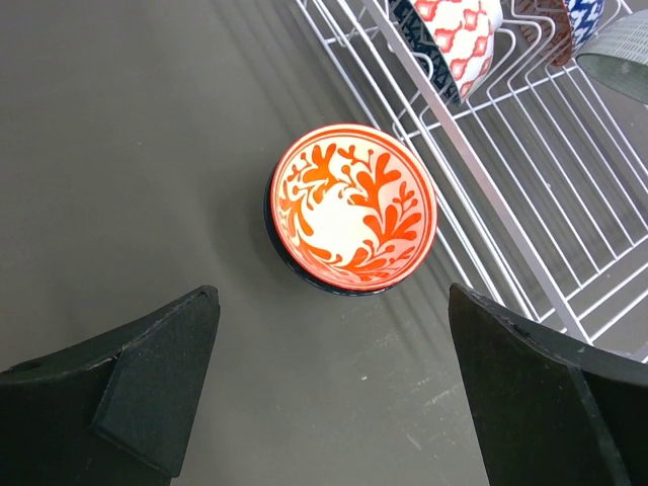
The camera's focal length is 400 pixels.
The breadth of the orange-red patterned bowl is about 115 millimetres.
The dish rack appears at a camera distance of 400 millimetres.
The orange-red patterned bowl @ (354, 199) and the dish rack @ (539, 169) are 218 millimetres apart.
